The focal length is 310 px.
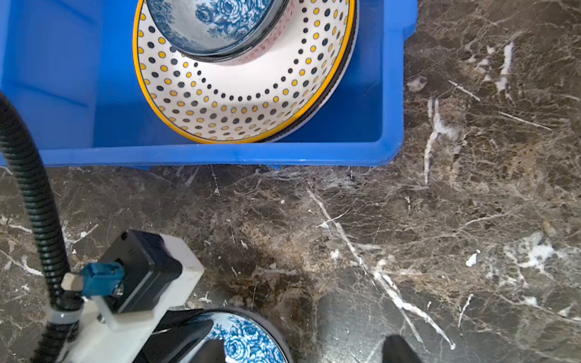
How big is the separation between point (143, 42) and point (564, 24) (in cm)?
36.1

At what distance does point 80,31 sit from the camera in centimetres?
36.2

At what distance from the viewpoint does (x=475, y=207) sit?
249mm

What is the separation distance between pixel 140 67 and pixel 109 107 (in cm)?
11.7

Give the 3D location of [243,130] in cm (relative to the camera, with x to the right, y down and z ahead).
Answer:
(-3.8, -4.0, 26.4)

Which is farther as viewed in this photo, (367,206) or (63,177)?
(63,177)

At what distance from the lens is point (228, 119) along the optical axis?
282mm

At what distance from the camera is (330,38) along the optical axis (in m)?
0.251

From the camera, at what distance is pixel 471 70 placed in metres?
0.257

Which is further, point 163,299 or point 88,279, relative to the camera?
point 163,299

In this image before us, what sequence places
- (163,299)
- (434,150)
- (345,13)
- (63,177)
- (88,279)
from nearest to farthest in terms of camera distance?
(88,279) → (163,299) → (345,13) → (434,150) → (63,177)

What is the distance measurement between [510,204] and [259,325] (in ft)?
0.723

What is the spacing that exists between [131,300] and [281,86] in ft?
0.615

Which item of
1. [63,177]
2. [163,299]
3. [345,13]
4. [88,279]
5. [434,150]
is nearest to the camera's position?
[88,279]

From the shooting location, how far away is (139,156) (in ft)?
0.769

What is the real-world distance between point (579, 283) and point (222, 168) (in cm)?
31.8

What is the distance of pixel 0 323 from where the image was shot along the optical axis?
0.411m

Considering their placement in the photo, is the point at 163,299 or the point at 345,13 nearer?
the point at 163,299

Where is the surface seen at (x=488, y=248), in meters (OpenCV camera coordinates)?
(0.161, 0.051, 0.244)

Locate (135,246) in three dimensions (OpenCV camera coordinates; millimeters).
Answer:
(-80, 31, 166)

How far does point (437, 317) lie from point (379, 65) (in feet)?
0.687

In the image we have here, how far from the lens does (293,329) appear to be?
0.953 feet

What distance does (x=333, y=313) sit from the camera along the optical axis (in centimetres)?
28.0
